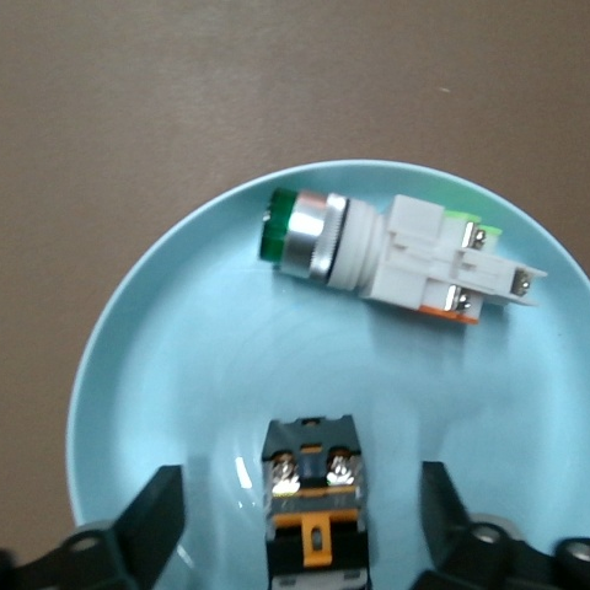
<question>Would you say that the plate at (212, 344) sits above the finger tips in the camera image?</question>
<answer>Yes.</answer>
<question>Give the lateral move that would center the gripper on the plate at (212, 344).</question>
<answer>3.2 centimeters left.</answer>
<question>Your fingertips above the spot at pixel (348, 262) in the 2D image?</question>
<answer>No.</answer>
